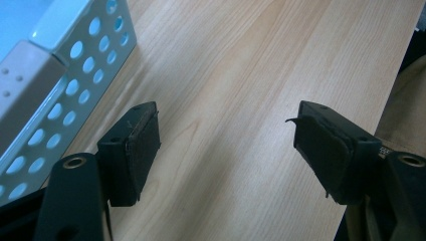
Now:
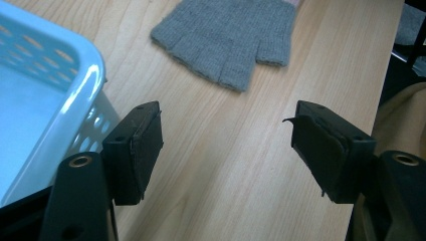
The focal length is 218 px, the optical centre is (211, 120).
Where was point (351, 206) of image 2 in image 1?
hidden
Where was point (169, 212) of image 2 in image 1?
[180, 132]
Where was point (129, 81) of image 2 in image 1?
[148, 10]
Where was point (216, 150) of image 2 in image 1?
[230, 80]
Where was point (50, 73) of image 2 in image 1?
out of view
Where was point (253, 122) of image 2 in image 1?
[270, 58]
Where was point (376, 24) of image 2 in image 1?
out of view
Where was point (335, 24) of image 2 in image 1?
out of view
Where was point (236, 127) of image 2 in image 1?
[252, 61]
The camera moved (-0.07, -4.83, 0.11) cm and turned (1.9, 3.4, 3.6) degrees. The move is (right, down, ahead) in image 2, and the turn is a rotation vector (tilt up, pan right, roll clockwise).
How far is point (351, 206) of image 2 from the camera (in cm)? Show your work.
In image 1: hidden, so can't triangulate
Depth ≈ 17.2 cm
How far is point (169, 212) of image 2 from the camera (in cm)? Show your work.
In image 1: (180, 132)
Lens distortion: small
With the camera's turn undone = (180, 132) rotated by (-1.9, -3.4, -3.6) degrees = (168, 142)
Disparity in y = 142 - 212 = -70 px
Pixels from centre = 142 - 120 = 22 px
Depth = (focal length * move down - pixels from centre * move ahead) / disparity = (218 * (-4.83) - 22 * 0.11) / (-70) = (-1052.94 - 2.42) / (-70) = -1055.36 / (-70) = 15.1 cm
